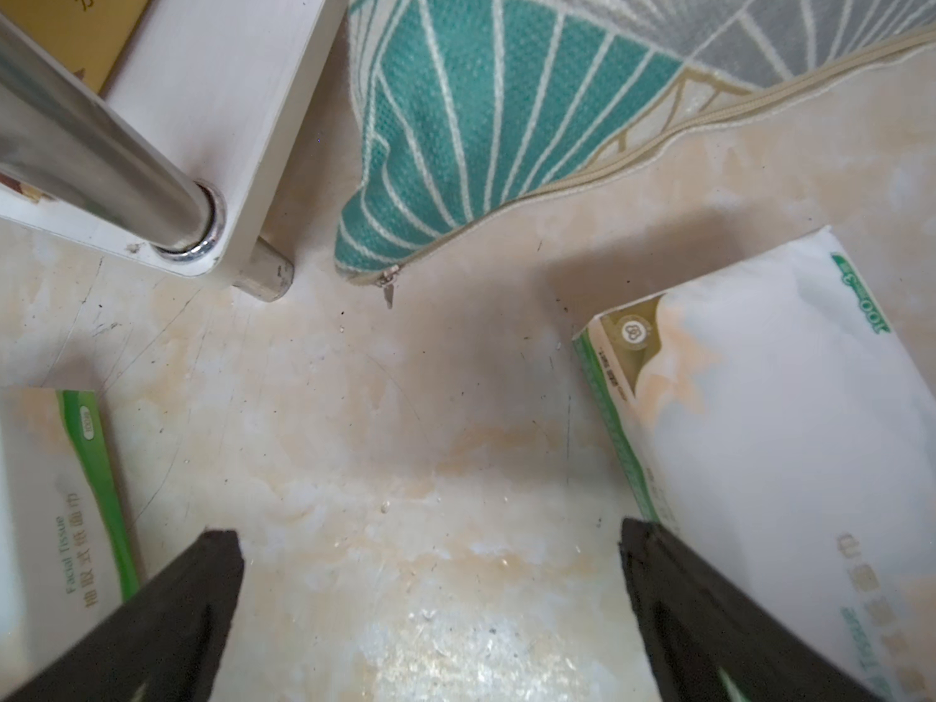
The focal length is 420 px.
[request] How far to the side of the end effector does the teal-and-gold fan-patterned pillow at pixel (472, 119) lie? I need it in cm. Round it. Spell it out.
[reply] Right by one centimetre
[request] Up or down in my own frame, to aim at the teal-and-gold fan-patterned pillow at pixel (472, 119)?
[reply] Up
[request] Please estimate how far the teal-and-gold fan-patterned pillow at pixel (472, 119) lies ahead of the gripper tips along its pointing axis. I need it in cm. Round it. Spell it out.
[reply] Five centimetres
